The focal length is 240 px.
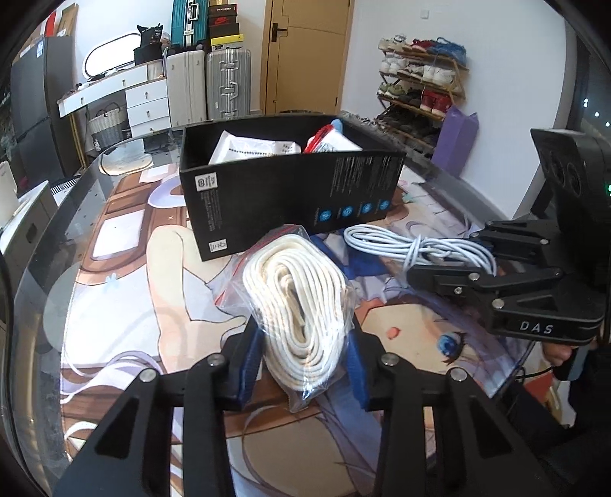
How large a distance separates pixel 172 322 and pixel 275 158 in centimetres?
12.1

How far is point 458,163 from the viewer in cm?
122.3

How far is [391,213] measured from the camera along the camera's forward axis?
0.236 meters

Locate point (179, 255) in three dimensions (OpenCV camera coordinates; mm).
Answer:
(-99, 0, 168)

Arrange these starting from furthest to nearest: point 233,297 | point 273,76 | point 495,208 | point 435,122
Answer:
point 273,76
point 435,122
point 495,208
point 233,297

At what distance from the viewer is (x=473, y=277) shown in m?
0.115

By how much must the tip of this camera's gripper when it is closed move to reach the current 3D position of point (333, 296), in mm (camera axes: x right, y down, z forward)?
(15, -14, -15)

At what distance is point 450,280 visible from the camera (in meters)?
0.129

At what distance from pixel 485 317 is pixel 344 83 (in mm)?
2828

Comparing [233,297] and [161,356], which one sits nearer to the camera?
[161,356]

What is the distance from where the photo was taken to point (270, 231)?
17.3 centimetres

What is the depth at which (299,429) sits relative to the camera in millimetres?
94

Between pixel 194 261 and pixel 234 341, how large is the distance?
0.097 meters

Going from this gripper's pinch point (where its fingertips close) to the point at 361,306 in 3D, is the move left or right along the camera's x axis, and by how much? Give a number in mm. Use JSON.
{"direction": "right", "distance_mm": 38}

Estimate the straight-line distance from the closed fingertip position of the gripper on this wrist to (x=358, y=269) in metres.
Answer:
0.065

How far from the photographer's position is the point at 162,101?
1.242 meters

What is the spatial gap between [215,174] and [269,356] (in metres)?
0.102

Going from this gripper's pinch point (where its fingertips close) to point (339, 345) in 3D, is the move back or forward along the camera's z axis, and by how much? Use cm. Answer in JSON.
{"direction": "back", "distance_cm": 2.7}

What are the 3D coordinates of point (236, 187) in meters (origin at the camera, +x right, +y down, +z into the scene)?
(-0.042, -0.041, 0.136)

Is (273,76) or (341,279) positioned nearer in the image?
(341,279)

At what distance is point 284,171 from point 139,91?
6.296 ft

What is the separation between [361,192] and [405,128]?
5.312 feet

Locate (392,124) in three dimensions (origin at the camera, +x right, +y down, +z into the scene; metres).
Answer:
(0.656, -0.971, 1.467)

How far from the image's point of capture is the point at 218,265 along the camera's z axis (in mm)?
165

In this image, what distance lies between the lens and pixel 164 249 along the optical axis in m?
0.170

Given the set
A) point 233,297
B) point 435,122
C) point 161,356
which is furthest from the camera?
point 435,122

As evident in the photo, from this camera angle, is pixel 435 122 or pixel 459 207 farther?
pixel 435 122
